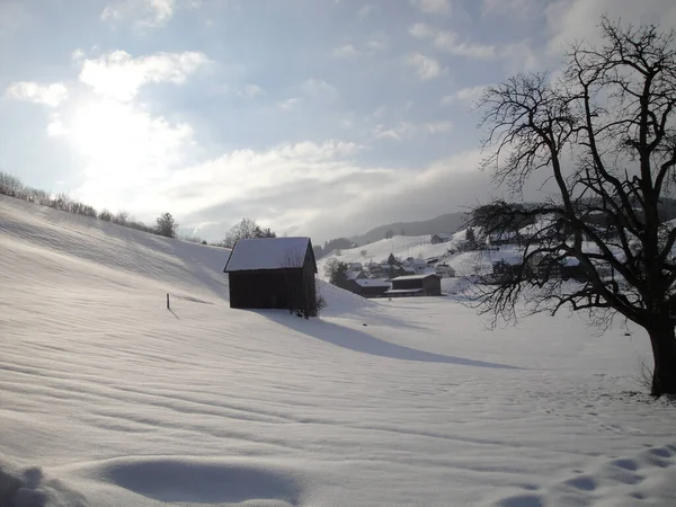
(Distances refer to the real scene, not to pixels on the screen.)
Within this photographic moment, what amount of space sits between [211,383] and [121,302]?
16.7 meters

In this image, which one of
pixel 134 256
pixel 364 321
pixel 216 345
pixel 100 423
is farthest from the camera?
pixel 134 256

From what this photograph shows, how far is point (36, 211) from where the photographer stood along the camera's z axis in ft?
177

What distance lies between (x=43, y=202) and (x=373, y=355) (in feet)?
238

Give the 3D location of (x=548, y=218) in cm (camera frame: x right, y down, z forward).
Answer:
(476, -80, 909)

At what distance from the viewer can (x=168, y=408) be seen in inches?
178

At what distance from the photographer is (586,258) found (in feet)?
27.6

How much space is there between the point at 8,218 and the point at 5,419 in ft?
171

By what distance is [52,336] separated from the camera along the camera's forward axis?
8.62 meters

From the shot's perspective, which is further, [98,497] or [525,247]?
[525,247]

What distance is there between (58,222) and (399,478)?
63790 mm

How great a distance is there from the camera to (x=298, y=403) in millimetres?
5602

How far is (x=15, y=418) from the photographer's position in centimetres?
350

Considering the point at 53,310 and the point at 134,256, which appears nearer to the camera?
the point at 53,310

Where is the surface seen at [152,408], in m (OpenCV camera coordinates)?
(-2.05, 1.71, 4.43)

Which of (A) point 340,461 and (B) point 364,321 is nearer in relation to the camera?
(A) point 340,461

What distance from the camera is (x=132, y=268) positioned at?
45.3 m

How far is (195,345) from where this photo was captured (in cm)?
1130

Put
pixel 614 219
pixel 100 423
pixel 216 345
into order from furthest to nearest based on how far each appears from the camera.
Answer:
pixel 216 345, pixel 614 219, pixel 100 423

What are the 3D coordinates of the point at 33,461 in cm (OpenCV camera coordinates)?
(-213, 145, 281)

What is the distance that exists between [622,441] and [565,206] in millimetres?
5245

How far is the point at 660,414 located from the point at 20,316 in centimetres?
1458

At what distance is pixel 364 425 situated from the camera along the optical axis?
4.73 m
